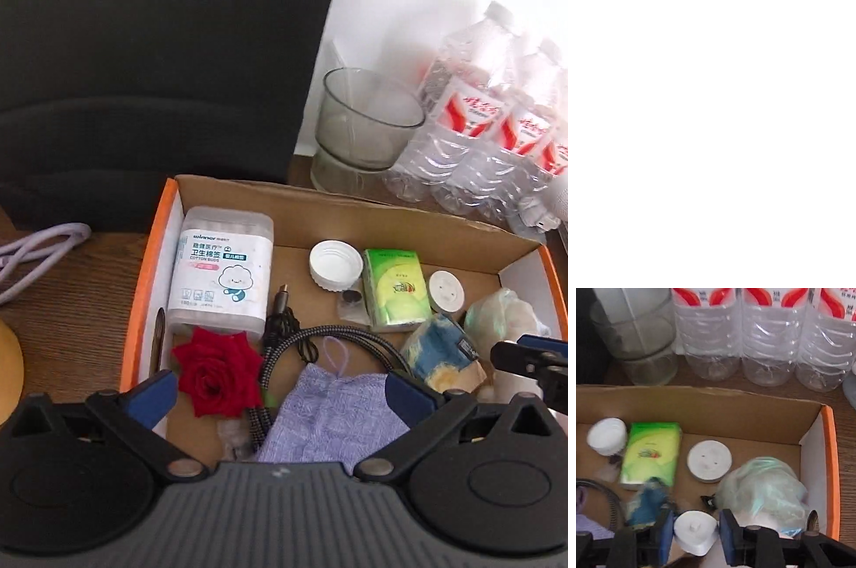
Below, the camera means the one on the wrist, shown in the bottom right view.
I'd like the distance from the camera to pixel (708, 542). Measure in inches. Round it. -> 5 in.
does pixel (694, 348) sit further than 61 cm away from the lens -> No.
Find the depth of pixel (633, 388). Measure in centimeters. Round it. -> 22 cm.
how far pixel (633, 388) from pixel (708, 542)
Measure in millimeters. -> 152 mm.
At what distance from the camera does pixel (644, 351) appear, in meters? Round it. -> 0.26 m.
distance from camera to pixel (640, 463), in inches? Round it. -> 9 in.
